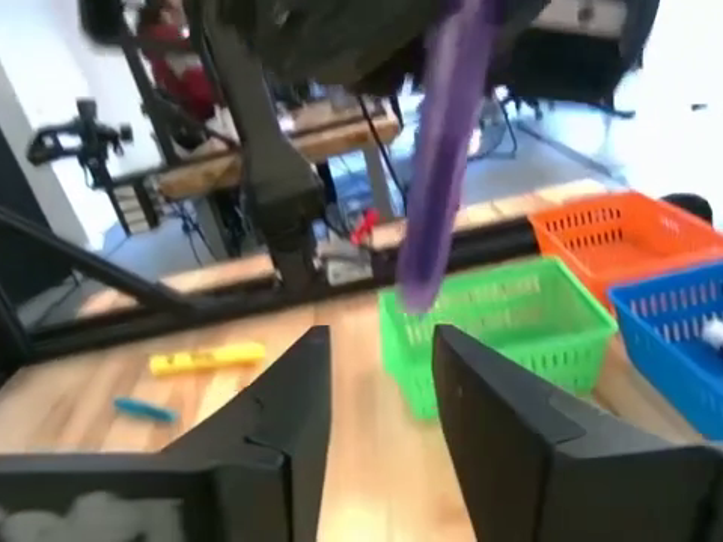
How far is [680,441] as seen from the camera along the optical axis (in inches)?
11.69

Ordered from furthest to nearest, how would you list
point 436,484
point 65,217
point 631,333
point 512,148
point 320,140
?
point 512,148, point 65,217, point 320,140, point 631,333, point 436,484

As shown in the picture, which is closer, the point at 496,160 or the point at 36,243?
the point at 36,243

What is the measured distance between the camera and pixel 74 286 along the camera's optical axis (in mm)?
3199

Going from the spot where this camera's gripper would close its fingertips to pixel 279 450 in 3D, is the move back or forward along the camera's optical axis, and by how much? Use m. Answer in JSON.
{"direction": "back", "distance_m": 0.052}

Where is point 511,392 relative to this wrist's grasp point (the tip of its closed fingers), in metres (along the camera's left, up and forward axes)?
(-0.016, -0.001, -0.035)

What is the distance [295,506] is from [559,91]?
168mm

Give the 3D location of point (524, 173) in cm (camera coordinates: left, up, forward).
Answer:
(-102.5, 61.3, 311.6)

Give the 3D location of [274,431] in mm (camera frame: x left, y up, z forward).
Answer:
(11, -20, 62)

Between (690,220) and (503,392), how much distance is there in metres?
0.431

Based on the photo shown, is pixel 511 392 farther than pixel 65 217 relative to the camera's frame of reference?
No

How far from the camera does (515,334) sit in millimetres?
422

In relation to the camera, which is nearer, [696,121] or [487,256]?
[487,256]

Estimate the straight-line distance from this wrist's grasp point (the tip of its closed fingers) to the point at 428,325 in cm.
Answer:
32.3

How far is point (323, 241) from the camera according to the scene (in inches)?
23.18

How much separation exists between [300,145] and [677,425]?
1.280 m

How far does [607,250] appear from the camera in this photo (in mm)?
503

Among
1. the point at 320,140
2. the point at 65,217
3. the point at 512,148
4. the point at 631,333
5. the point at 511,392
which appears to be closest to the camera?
the point at 511,392

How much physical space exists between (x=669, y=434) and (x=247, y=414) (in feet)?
1.055

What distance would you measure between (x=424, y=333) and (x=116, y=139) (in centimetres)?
169.7

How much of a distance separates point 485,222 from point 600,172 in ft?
8.602

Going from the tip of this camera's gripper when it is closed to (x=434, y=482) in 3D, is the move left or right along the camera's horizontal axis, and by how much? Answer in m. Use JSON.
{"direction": "right", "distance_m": 0.039}

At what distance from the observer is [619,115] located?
377.5 cm

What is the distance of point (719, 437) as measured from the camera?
0.277 metres

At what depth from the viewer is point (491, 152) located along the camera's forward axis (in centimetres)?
362.8

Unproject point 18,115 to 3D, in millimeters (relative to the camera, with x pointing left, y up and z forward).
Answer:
(2226, 1013, 3072)

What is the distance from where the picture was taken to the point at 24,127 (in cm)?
310.3
